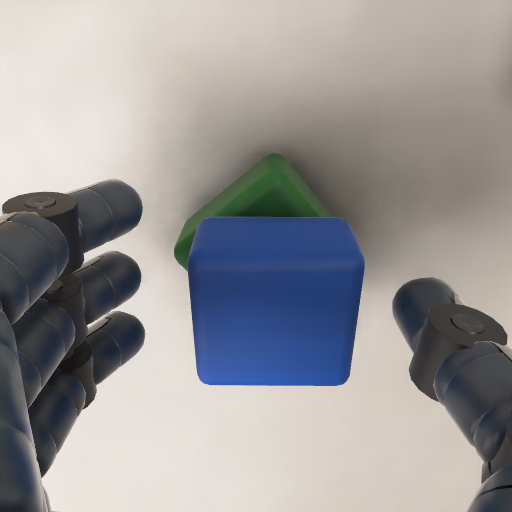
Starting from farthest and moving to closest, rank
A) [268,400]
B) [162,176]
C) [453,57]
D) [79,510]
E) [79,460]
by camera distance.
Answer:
[79,510] > [79,460] > [268,400] > [162,176] > [453,57]

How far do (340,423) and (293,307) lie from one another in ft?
0.444

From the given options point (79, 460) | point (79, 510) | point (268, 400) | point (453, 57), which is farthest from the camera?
point (79, 510)

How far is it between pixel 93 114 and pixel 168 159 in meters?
0.031

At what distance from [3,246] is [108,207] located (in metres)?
0.033

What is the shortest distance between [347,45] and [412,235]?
0.077 meters

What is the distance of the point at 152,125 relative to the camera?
6.22 inches

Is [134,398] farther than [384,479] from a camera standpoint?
No

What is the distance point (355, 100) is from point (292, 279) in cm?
7.4

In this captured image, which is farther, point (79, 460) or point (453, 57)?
point (79, 460)

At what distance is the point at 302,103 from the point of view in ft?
0.501

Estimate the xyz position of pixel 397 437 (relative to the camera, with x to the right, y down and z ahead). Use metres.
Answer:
(0.077, 0.098, 0.234)

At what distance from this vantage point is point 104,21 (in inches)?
5.60

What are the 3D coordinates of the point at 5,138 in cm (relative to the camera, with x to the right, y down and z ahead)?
(-9.4, -4.4, 16.2)

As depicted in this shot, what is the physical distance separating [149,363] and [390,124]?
15.4 cm

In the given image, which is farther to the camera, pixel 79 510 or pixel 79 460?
pixel 79 510

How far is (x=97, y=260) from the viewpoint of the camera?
0.413 ft

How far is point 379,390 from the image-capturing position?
8.57 inches

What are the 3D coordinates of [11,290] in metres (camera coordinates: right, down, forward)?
(-0.045, 0.006, 0.079)

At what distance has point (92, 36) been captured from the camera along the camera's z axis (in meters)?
0.145

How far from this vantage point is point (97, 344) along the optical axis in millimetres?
129

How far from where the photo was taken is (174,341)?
206 millimetres

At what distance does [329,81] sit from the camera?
0.149 m
